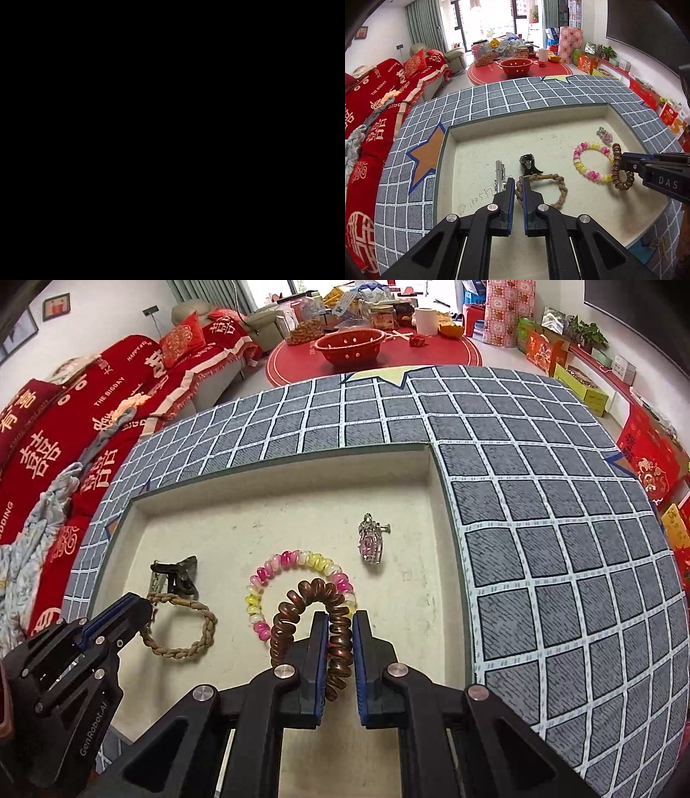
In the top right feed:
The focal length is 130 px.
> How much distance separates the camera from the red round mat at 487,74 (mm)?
712 mm
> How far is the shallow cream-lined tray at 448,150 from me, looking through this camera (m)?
0.174 m
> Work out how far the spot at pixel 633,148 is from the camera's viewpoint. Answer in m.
0.162 m
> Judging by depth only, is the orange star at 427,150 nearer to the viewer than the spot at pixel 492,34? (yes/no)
Yes
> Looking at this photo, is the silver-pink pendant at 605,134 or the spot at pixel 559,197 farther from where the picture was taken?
The silver-pink pendant at 605,134
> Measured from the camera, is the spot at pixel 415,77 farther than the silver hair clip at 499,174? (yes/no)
Yes
